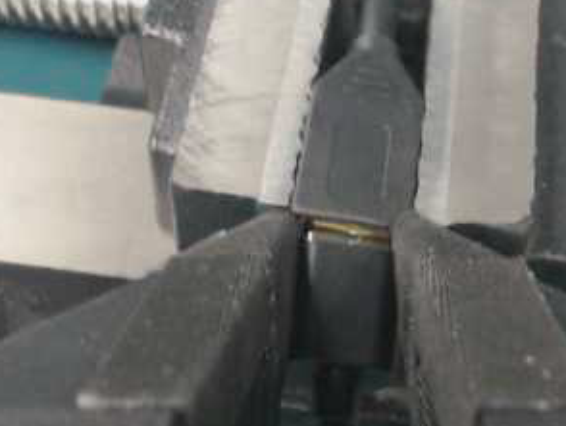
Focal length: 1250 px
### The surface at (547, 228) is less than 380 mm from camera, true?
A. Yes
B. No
A

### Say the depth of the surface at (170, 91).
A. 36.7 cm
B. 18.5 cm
B

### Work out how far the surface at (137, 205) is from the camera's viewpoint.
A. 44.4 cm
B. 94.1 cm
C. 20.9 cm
C

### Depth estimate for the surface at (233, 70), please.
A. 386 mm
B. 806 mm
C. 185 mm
C

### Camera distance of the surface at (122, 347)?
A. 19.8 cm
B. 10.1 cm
B

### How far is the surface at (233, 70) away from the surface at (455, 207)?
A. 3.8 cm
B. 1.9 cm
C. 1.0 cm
A

